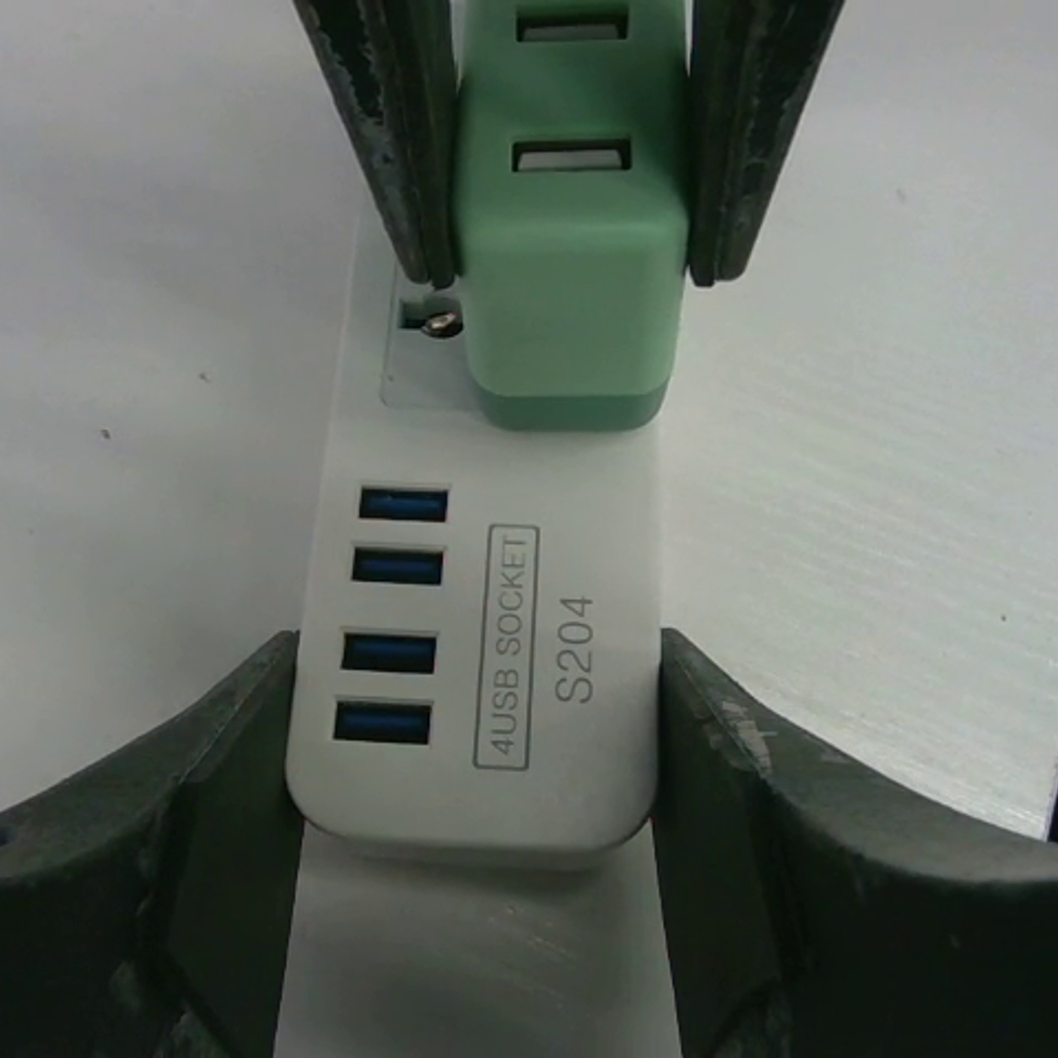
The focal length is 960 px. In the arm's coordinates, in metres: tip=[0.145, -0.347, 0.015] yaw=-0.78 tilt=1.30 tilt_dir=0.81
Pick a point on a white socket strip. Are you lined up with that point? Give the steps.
White socket strip: pixel (474, 721)
Where the gripper would land if lowered straight down: (480, 651)
Error right in the picture ≈ 0.001 m
Error up in the picture ≈ -0.016 m
Picture right, in the arm's axes = (cos(yaw), sin(yaw)) = (cos(-0.78), sin(-0.78)) = (0.711, -0.703)
Picture up, in the arm's axes = (-sin(yaw), cos(yaw)) = (0.703, 0.711)
Move = error right * picture right + error up * picture up = 0.001 * (0.711, -0.703) + (-0.016) * (0.703, 0.711) = (-0.011, -0.012) m
New position = tip + move = (0.145, -0.347) + (-0.011, -0.012) = (0.134, -0.359) m
Distance to move = sqrt((-0.011)^2 + (-0.012)^2) = 0.016 m
Lined up (within 0.02 m)? 0.016 < 0.02, so yes
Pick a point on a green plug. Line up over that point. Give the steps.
Green plug: pixel (571, 93)
Where the gripper would land if lowered straight down: (480, 651)
Error right in the picture ≈ 0.014 m
Error up in the picture ≈ 0.039 m
Picture right, in the arm's axes = (cos(yaw), sin(yaw)) = (cos(-0.78), sin(-0.78)) = (0.711, -0.703)
Picture up, in the arm's axes = (-sin(yaw), cos(yaw)) = (0.703, 0.711)
Move = error right * picture right + error up * picture up = 0.014 * (0.711, -0.703) + 0.039 * (0.703, 0.711) = (0.037, 0.018) m
New position = tip + move = (0.145, -0.347) + (0.037, 0.018) = (0.182, -0.329) m
Distance to move = sqrt(0.037^2 + 0.018^2) = 0.041 m
Lined up before the move (within 0.02 m)? 0.041 >= 0.02, so no
